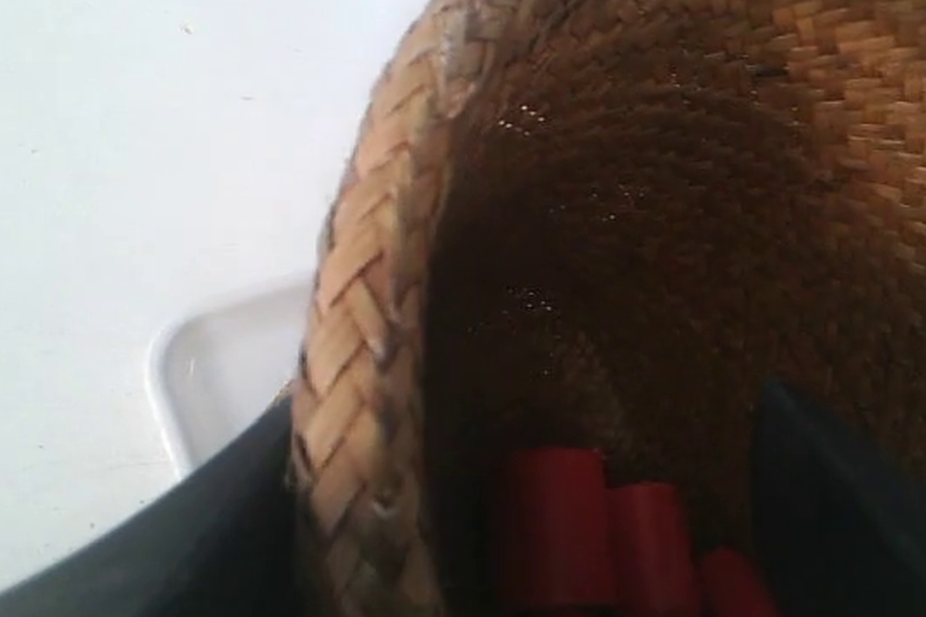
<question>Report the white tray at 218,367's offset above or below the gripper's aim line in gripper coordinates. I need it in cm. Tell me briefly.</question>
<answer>Move 11.0 cm down.</answer>
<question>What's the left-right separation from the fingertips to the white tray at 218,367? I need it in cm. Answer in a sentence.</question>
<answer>Measured left/right from the fingertips, the white tray at 218,367 sits 13.3 cm to the left.</answer>
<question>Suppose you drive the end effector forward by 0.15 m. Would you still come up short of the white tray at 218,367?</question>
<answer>yes</answer>
